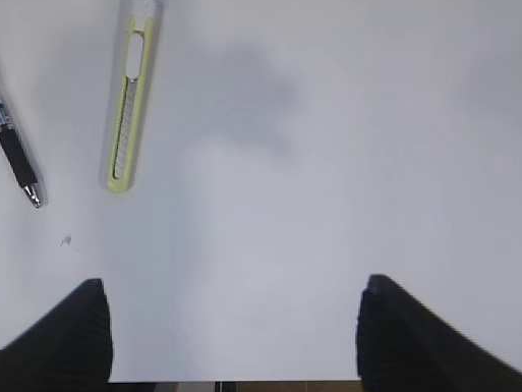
[INFO] fingertip plane to the slim yellow-green plastic utility knife located at column 124, row 152: 21 centimetres
[INFO] side offset the slim yellow-green plastic utility knife located at column 124, row 152: left: 7 centimetres
